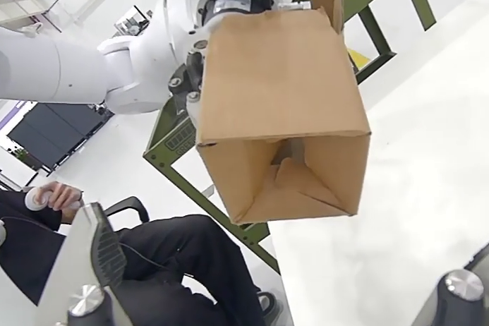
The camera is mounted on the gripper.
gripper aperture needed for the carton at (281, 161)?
around 83 millimeters
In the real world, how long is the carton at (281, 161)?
around 134 millimeters
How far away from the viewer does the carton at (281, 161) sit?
around 223 millimeters
